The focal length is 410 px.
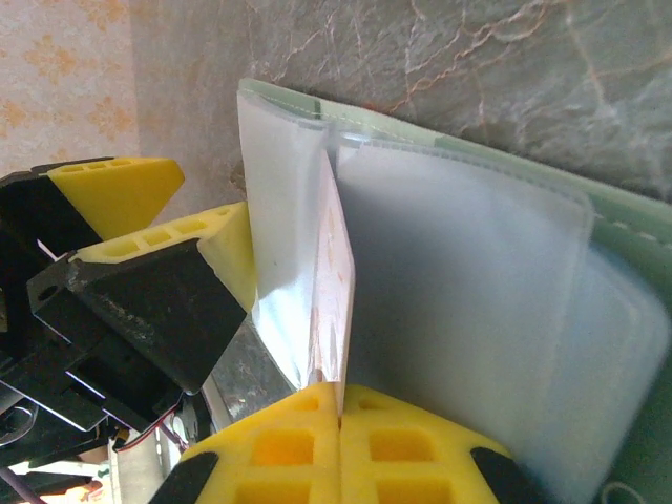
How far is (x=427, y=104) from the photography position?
0.082 metres

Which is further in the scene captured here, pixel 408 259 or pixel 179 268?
pixel 179 268

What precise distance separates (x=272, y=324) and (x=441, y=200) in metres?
0.101

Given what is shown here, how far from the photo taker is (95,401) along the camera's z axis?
0.148m

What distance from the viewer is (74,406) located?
143 millimetres

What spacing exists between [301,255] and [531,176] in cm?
8.1

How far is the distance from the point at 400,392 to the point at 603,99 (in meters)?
0.070

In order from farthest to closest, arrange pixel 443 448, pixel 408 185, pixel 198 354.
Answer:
pixel 198 354, pixel 408 185, pixel 443 448

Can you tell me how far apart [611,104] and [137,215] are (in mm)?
230

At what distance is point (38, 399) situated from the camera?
0.135 m

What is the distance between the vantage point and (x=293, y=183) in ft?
0.416

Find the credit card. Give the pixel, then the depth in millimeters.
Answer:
(338,294), 91 millimeters

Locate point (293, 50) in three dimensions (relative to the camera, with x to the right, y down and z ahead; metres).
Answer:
(-0.015, -0.063, 0.130)

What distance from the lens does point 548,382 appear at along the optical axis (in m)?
0.064

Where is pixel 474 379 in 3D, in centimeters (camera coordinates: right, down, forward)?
(2.5, 2.4, 7.6)

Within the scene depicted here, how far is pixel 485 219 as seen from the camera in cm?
7.0

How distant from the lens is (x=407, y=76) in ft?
0.281

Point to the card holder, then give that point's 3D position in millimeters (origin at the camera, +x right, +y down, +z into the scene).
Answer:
(641, 248), at (38, 0, 51)

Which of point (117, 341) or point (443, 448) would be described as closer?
point (443, 448)
